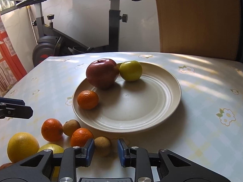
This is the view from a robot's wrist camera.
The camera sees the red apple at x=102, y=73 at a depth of 24.2 centimetres.
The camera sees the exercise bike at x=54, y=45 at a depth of 86.8 centimetres.
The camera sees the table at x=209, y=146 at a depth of 14.4 centimetres.
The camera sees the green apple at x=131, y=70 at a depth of 25.5 centimetres.
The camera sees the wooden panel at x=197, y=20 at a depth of 27.1 centimetres.
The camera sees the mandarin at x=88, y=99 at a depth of 22.7 centimetres.
